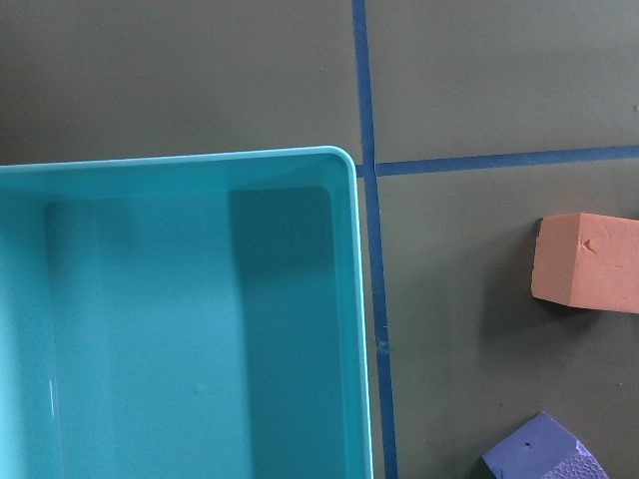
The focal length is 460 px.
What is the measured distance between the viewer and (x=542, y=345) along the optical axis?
359 mm

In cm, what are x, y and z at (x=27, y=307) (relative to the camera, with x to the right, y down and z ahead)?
(-21.2, 4.8, 33.6)

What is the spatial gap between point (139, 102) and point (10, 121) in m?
0.101

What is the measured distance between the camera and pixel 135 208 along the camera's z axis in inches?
14.01

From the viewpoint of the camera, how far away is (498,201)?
35.7cm

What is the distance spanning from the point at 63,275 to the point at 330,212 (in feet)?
0.694

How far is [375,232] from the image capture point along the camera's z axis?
358 mm

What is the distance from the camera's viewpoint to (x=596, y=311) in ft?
1.176

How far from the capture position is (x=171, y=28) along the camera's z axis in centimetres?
35.5

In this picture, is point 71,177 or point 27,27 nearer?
point 71,177

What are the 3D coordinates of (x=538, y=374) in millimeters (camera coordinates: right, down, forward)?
(169, 103, 359)

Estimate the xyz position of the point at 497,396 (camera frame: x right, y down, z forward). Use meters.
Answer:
(0.138, 0.120, 0.360)

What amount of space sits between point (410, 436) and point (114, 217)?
285 millimetres

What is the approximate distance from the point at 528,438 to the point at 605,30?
316 mm

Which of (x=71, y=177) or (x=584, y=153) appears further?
(x=584, y=153)

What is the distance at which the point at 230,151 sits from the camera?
0.357 metres

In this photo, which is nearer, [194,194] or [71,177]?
[71,177]

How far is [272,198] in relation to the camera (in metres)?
0.356

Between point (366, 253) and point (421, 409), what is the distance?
0.420ft

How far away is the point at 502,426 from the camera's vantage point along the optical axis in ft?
1.181

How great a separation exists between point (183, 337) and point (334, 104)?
0.702ft
